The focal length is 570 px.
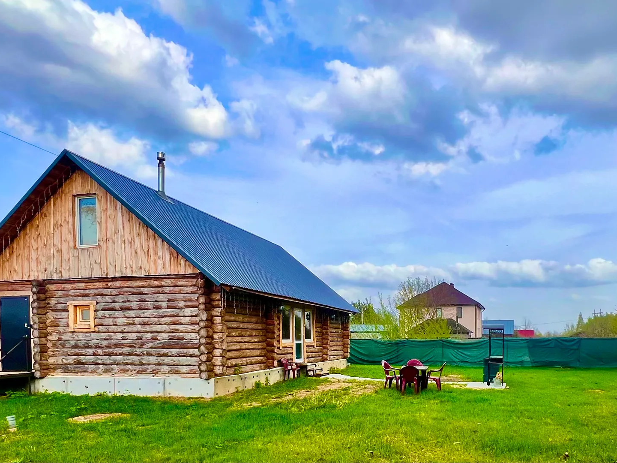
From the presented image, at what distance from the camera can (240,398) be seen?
14.2m

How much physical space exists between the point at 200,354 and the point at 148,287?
2.29m

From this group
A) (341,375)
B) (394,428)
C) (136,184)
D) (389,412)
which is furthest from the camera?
(341,375)

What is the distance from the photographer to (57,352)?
15418 millimetres

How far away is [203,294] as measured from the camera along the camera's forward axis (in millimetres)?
14503

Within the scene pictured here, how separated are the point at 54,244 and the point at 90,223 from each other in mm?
1204

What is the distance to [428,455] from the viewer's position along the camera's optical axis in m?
8.22

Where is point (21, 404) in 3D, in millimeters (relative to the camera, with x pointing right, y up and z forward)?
(-6670, -4015, 12942)

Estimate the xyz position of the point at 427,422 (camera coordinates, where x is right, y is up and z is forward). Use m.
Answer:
(2.15, -3.48, 10.47)

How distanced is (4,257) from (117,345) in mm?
4382

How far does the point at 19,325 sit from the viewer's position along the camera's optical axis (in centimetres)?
1604

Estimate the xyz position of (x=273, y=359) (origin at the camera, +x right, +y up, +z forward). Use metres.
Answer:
(-1.14, -4.13, 18.44)

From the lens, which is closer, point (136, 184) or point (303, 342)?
point (136, 184)

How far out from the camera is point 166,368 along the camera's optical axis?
14624 millimetres

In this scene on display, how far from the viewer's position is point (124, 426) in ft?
33.5

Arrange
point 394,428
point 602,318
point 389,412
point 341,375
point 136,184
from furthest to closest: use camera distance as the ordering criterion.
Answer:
1. point 602,318
2. point 341,375
3. point 136,184
4. point 389,412
5. point 394,428

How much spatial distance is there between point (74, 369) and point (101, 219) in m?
4.15

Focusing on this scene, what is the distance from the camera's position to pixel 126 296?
15086mm

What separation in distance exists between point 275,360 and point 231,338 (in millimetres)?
3326

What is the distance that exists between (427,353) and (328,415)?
68.4 ft

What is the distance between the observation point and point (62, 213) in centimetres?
1561

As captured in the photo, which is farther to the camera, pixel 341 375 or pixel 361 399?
pixel 341 375
